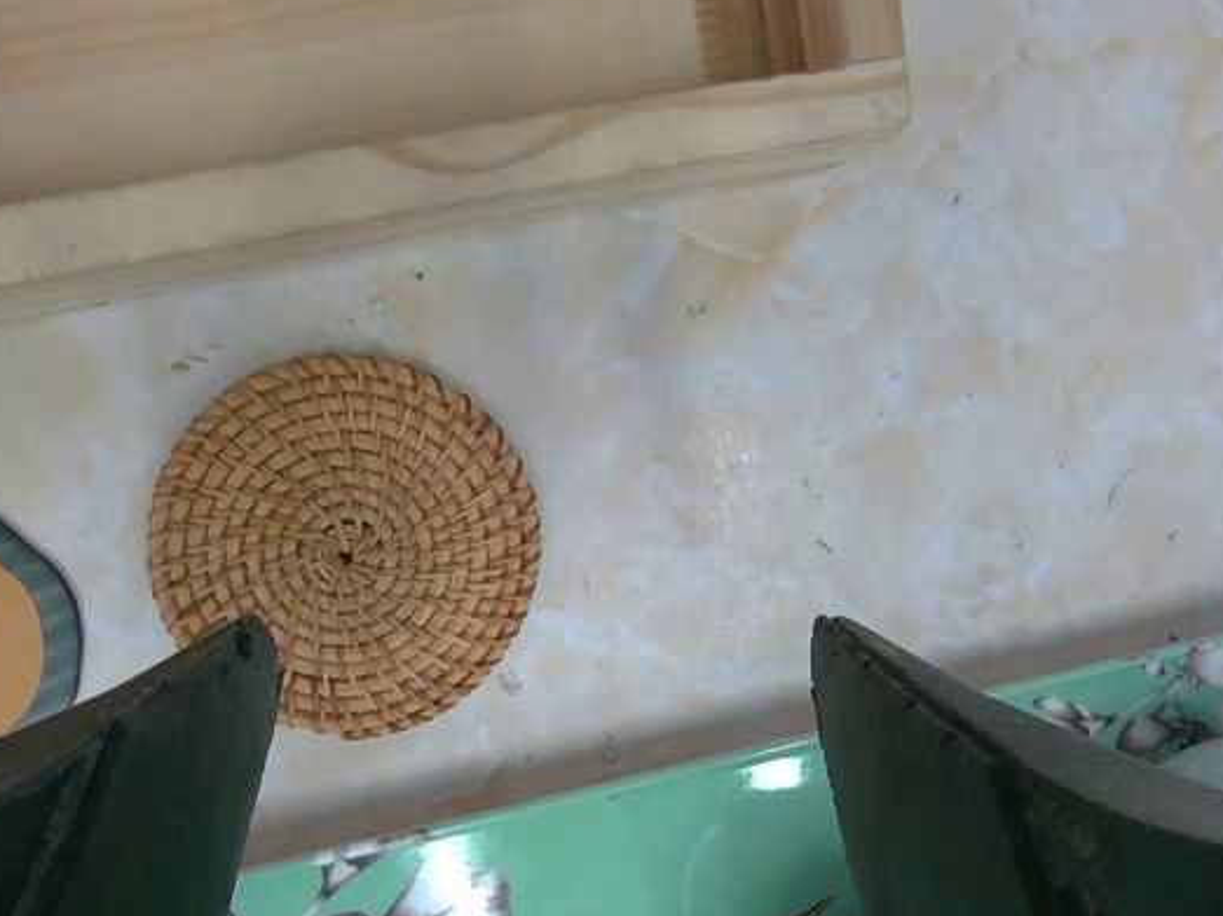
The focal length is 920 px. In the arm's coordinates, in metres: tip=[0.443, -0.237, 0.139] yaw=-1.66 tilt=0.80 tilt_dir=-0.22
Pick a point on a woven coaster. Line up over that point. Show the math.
Woven coaster: pixel (345, 544)
Where the gripper would land: (494, 563)
Error right in the picture ~ -0.041 m
Error up in the picture ~ 0.005 m
Picture right, in the arm's axes = (cos(yaw), sin(yaw)) = (cos(-1.66), sin(-1.66)) = (-0.089, -0.996)
Picture up, in the arm's axes = (-sin(yaw), cos(yaw)) = (0.996, -0.089)
Move = error right * picture right + error up * picture up = -0.041 * (-0.089, -0.996) + 0.005 * (0.996, -0.089) = (0.009, 0.040) m
New position = tip + move = (0.443, -0.237) + (0.009, 0.040) = (0.452, -0.197) m
Distance to move = sqrt(0.009**2 + 0.040**2) = 0.041 m
Already lined up (within 0.02 m)? 0.041 >= 0.02, so no
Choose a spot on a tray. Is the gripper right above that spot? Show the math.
Tray: pixel (575, 900)
Where the gripper would land: (494, 563)
Error right in the picture ~ 0.026 m
Error up in the picture ~ -0.106 m
Picture right, in the arm's axes = (cos(yaw), sin(yaw)) = (cos(-1.66), sin(-1.66)) = (-0.089, -0.996)
Picture up, in the arm's axes = (-sin(yaw), cos(yaw)) = (0.996, -0.089)
Move = error right * picture right + error up * picture up = 0.026 * (-0.089, -0.996) + (-0.106) * (0.996, -0.089) = (-0.108, -0.016) m
New position = tip + move = (0.443, -0.237) + (-0.108, -0.016) = (0.335, -0.253) m
Distance to move = sqrt((-0.108)**2 + (-0.016)**2) = 0.109 m
Lined up (within 0.02 m)? 0.109 >= 0.02, so no
